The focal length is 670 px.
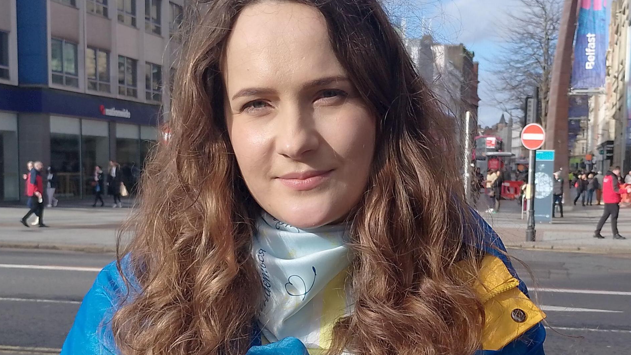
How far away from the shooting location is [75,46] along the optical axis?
87.7ft

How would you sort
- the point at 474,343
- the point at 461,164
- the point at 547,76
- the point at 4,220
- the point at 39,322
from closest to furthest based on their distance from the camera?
the point at 474,343
the point at 461,164
the point at 39,322
the point at 4,220
the point at 547,76

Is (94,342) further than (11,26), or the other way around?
(11,26)

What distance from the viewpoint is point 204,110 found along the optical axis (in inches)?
58.6

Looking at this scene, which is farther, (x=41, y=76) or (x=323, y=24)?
(x=41, y=76)

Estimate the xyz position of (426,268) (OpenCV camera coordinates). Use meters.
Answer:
(0.22, 0.18, 1.36)

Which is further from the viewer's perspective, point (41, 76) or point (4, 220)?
point (41, 76)

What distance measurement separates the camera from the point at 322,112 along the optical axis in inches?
51.0

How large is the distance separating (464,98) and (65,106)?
26.1 metres

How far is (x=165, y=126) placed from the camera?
1673 mm

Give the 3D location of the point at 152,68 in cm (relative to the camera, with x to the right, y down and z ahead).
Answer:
(-788, -525, 3222)

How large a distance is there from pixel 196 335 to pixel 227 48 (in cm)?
58

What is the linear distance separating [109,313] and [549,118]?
23893 millimetres

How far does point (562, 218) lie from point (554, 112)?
4.05 meters

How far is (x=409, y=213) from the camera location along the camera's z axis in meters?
1.38

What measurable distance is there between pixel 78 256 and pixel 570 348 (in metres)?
8.49

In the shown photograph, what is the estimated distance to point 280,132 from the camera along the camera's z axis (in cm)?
130

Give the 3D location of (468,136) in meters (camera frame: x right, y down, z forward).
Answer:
(0.45, -0.12, 1.98)

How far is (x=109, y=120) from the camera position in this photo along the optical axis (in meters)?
28.8

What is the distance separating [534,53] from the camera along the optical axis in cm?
3425

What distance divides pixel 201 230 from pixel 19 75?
25.4 metres

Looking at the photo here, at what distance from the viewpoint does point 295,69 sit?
127 centimetres

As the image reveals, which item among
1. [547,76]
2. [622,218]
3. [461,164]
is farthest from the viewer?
[547,76]
